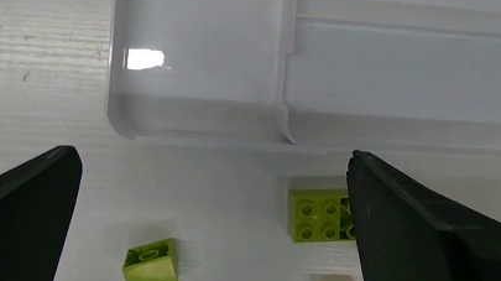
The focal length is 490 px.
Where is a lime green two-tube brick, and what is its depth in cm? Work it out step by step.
Location: (151, 264)
Endpoints: (124, 276), (176, 262)
Apparent size = √((176 − 124)² + (276 − 262)²) = 54 px
Physical size ≈ 3.4 cm
Depth = focal length × physical size ÷ apparent size = 490 × 3.4 ÷ 54 = 30.9 cm
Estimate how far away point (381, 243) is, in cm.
11.3
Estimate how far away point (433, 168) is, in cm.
34.4
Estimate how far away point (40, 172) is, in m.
0.121
